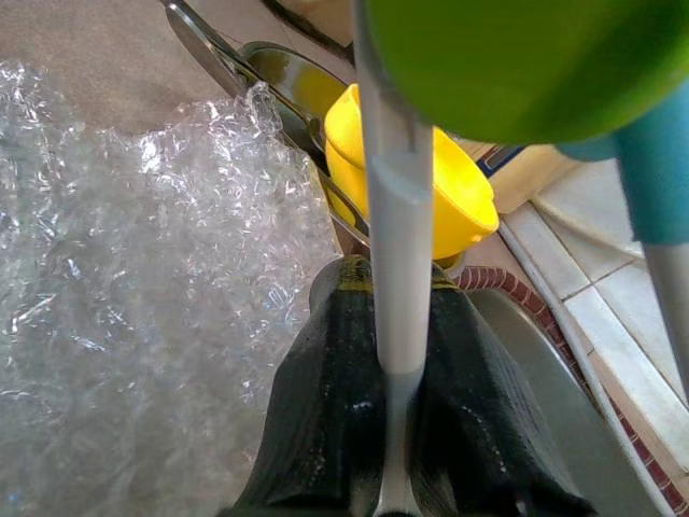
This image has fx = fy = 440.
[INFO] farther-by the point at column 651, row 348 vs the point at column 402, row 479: 361 millimeters
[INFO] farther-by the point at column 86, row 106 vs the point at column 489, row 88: 101 millimeters
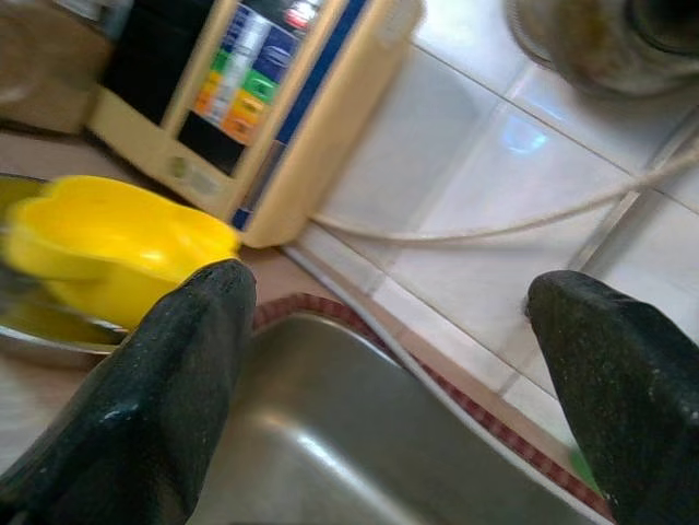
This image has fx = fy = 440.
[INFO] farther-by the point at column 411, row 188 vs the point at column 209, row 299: 440 millimeters
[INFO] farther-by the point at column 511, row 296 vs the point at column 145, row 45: 97 millimeters
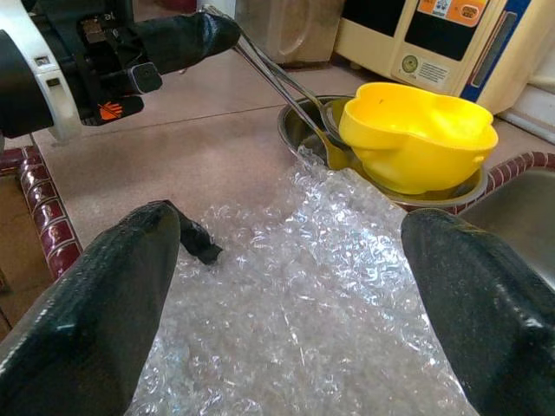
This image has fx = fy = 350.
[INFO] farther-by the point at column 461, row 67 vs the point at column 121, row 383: 300 millimeters
